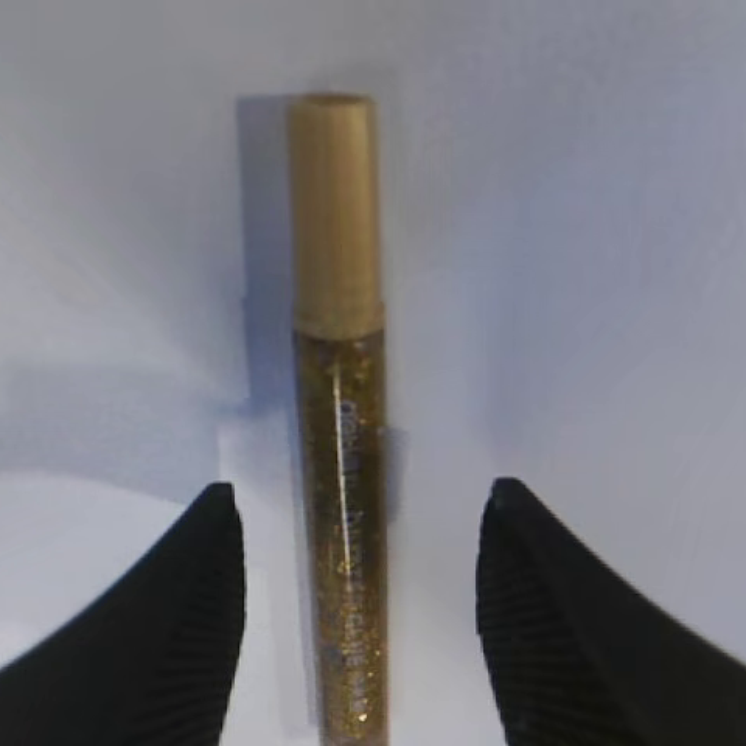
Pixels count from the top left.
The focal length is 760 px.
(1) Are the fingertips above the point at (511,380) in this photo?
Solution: no
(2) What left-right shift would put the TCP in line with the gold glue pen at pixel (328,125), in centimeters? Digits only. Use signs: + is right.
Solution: -0.4
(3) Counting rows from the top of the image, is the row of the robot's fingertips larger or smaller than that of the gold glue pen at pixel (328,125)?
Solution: larger
